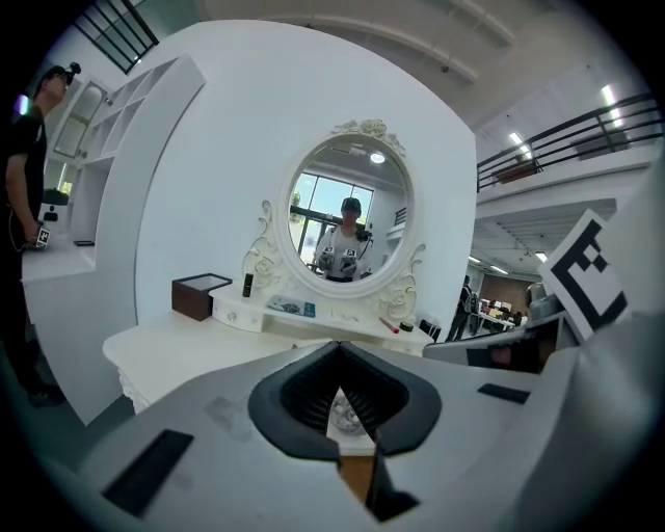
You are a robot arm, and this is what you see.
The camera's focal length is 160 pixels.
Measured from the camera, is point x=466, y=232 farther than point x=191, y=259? yes
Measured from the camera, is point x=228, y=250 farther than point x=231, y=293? yes
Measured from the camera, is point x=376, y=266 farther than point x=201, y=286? yes
